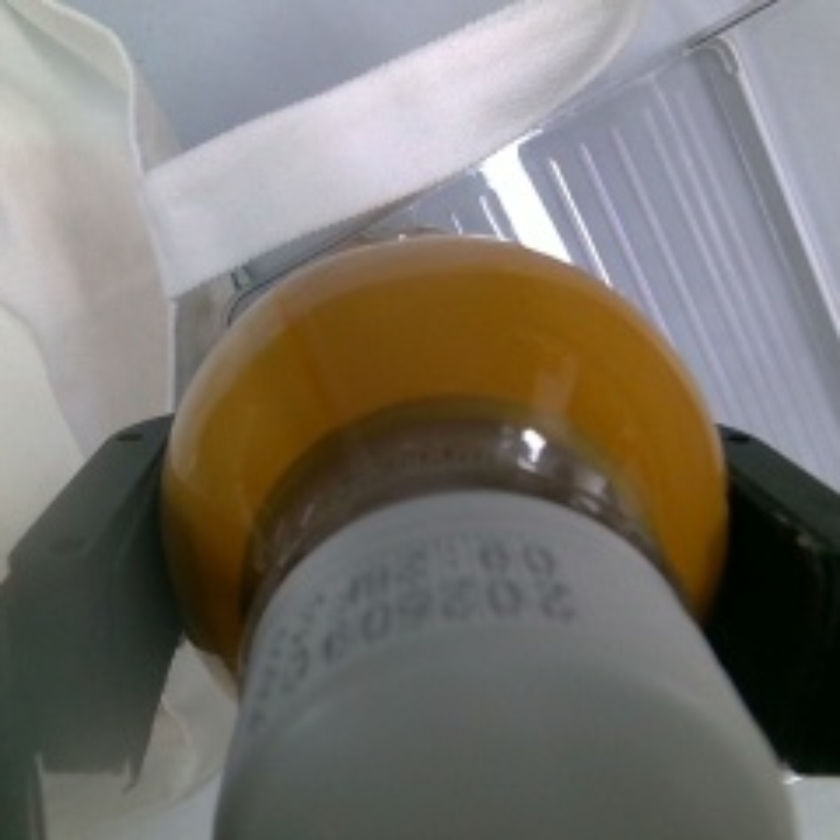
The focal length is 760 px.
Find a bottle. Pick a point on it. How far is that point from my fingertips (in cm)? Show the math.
Where the fingertips would meet: pixel (416, 463), depth ≈ 11.2 cm
Bottle: pixel (446, 491), depth ≈ 6.8 cm
Forward = object depth - fingertip depth = 6.8 - 11.2 = -4.4 cm
Right of the fingertips ≈ -0.1 cm
Down from the fingertips ≈ 0.0 cm
Distance = √(forward² + right² + down²) = √((-4.4)² + (-0.1)² + 0.0²) = 4.4 cm
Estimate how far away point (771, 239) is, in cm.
22.9
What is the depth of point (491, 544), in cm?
6.1
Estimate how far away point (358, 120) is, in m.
0.140
